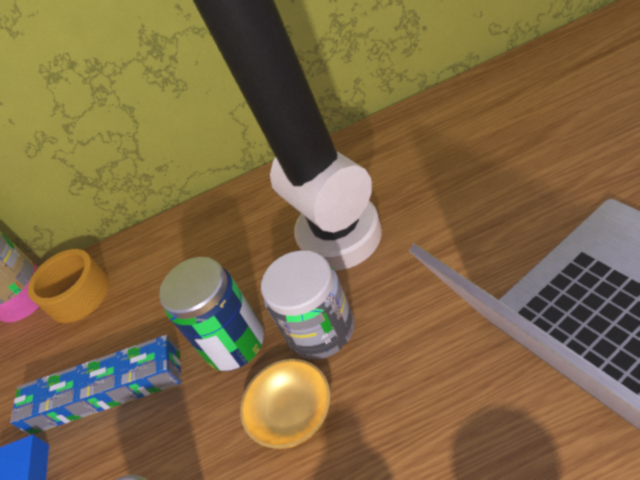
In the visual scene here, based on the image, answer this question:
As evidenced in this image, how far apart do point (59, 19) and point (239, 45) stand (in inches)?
12.06

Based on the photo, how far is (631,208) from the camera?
2.065 feet

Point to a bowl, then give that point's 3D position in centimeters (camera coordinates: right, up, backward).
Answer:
(285, 404), at (-3.7, -17.5, -59.5)

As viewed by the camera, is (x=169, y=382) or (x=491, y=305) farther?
(x=169, y=382)

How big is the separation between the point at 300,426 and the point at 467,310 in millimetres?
219

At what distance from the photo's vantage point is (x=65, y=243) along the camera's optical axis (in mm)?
860

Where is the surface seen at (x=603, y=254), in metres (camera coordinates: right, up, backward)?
(0.305, -0.016, -0.601)

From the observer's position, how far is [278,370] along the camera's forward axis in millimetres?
607

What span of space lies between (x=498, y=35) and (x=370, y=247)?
1.467 ft

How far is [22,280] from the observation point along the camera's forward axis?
2.551ft

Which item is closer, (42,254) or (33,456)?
(33,456)

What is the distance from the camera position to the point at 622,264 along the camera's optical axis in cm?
58.7

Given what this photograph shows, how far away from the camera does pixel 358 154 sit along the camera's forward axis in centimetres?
83.7

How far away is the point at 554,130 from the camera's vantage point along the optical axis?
75.9 centimetres

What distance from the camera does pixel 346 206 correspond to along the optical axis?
0.640 meters

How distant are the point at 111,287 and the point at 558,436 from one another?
0.597 metres

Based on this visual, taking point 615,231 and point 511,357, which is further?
point 615,231

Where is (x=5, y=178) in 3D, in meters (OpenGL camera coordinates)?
(-0.428, 0.084, -0.760)
